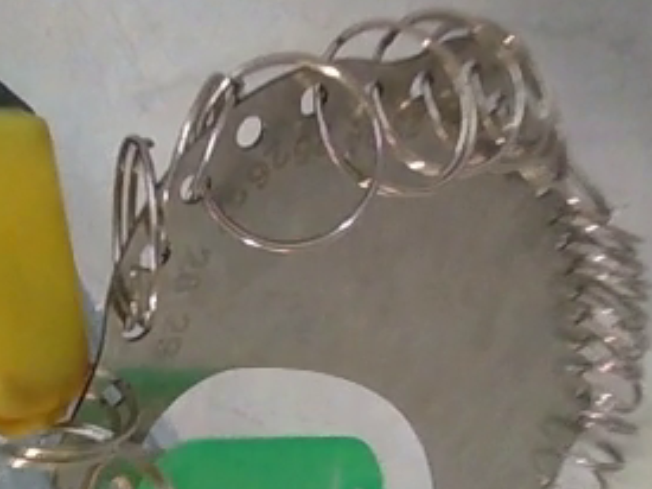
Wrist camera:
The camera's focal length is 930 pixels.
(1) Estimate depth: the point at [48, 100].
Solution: 41.8 cm
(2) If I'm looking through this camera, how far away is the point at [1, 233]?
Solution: 10.4 cm
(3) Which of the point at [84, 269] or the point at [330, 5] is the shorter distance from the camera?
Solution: the point at [330, 5]
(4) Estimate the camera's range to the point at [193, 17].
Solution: 36.5 cm
